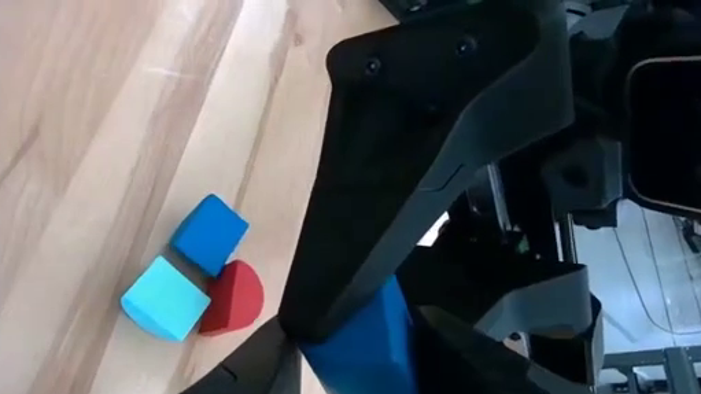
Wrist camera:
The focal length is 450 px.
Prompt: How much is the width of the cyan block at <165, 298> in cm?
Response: Roughly 3.7 cm.

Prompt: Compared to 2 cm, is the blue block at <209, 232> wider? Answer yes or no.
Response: Yes.

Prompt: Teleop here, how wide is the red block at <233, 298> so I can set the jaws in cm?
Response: Close to 3.1 cm.

